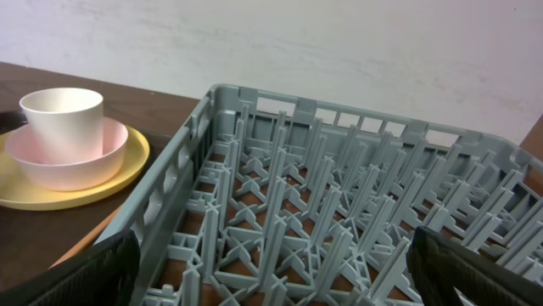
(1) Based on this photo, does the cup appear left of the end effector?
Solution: Yes.
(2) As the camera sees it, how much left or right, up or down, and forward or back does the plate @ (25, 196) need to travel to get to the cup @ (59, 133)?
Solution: Right 1.5 inches, then up 2.7 inches, then back 0.1 inches.
